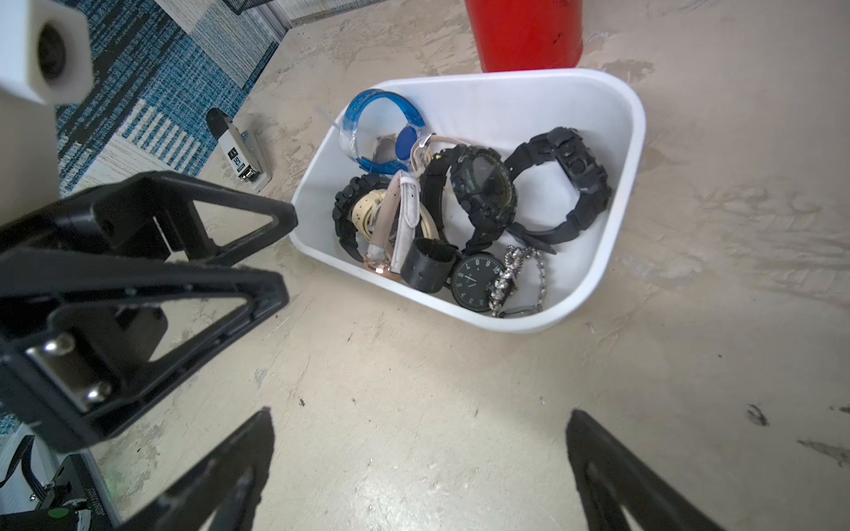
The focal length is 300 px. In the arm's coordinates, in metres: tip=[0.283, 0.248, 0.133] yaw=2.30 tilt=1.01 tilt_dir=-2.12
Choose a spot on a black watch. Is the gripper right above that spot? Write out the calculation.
Black watch: at (482, 183)
Spot straight below the gripper: (499, 433)
Error right in the image ≈ 0.019 m (measured parallel to the ground, though from here the point appears left of the landing spot)
Error up in the image ≈ 0.135 m
Image right, in the arm's axes = (cos(yaw), sin(yaw)) = (cos(2.30), sin(2.30)) = (-0.666, 0.746)
Image up, in the arm's axes = (-sin(yaw), cos(yaw)) = (-0.746, -0.666)
Move = error right × image right + error up × image up = 0.019 × (-0.666, 0.746) + 0.135 × (-0.746, -0.666) = (-0.113, -0.076) m
New position = tip + move = (0.283, 0.248) + (-0.113, -0.076) = (0.170, 0.172) m
Distance to move = √((-0.113)² + (-0.076)²) = 0.136 m
Lined up (within 0.02 m)? 0.136 ≥ 0.02, so no
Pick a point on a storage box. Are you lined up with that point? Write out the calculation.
Storage box: at (491, 109)
Spot straight below the gripper: (499, 433)
Error right in the image ≈ 0.030 m (measured parallel to the ground, though from here the point appears left of the landing spot)
Error up in the image ≈ 0.216 m
Image right, in the arm's axes = (cos(yaw), sin(yaw)) = (cos(2.30), sin(2.30)) = (-0.666, 0.746)
Image up, in the arm's axes = (-sin(yaw), cos(yaw)) = (-0.746, -0.666)
Move = error right × image right + error up × image up = 0.030 × (-0.666, 0.746) + 0.216 × (-0.746, -0.666) = (-0.181, -0.121) m
New position = tip + move = (0.283, 0.248) + (-0.181, -0.121) = (0.102, 0.127) m
Distance to move = √((-0.181)² + (-0.121)²) = 0.218 m
Lined up (within 0.02 m)? 0.218 ≥ 0.02, so no
